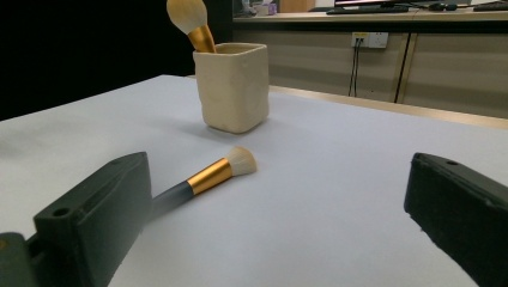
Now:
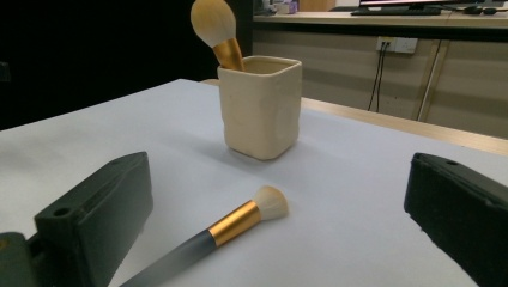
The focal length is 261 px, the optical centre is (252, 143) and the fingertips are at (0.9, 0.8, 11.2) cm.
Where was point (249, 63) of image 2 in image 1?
[222, 49]
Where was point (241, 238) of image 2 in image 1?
[215, 189]
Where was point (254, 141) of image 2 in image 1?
[228, 116]
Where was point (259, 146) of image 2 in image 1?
[232, 120]
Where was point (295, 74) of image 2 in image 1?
[261, 55]
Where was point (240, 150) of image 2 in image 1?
[216, 125]
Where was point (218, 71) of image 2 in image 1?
[193, 55]
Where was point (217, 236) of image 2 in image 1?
[194, 185]
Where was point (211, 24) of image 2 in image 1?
[185, 13]
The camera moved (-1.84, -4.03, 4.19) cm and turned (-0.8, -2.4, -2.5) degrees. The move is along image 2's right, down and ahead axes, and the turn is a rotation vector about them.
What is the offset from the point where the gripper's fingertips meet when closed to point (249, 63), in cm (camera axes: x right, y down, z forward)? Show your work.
Match in image 1: (222, 49)
Lens distortion: small
With the camera's turn undone = (222, 49) rotated by (0.8, 2.4, 2.5) degrees = (237, 44)
Parallax in y = 44 − 63 = -19 px
Pixels from centre = 44 − 143 = -99 px
Depth = (focal length × move down − pixels from centre × move ahead) ÷ parallax = (261 × (-4.03) − (-99) × 4.19) ÷ (-19) = (-1051.83 − (-414.81)) ÷ (-19) = -637.02 ÷ (-19) = 33.5 cm
Right of the camera = (x − centre x) × depth ÷ focal length = (249 − 252) × 33.5 ÷ 261 = -0.4 cm
Down from the camera = (y − centre y) × depth ÷ focal length = (63 − 143) × 33.5 ÷ 261 = -10.3 cm
From the fingertips = (right, down, depth) − fingertips = (-0.4, -10.3, 33.5) − (0.9, 0.8, 11.2) = (-1.3, -11.1, 22.3) cm
Is that point where the fingertips would close? no
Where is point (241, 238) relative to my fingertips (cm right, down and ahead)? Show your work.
Match in image 1: (215, 189)
Lens distortion: small
With the camera's turn undone = (215, 189) rotated by (0.8, 2.4, 2.5) degrees = (224, 184)
Parallax in y = 184 − 238 = -54 px
Pixels from centre = 184 − 143 = 41 px
Depth = (focal length × move down − pixels from centre × move ahead) ÷ parallax = (261 × (-4.03) − 41 × 4.19) ÷ (-54) = (-1051.83 − 171.79) ÷ (-54) = -1223.62 ÷ (-54) = 22.7 cm
Right of the camera = (x − centre x) × depth ÷ focal length = (241 − 252) × 22.7 ÷ 261 = -1.0 cm
Down from the camera = (y − centre y) × depth ÷ focal length = (238 − 143) × 22.7 ÷ 261 = 8.3 cm
From the fingertips = (right, down, depth) − fingertips = (-1.0, 8.3, 22.7) − (0.9, 0.8, 11.2) = (-1.9, 7.5, 11.5) cm
Is that point where the fingertips would close? no
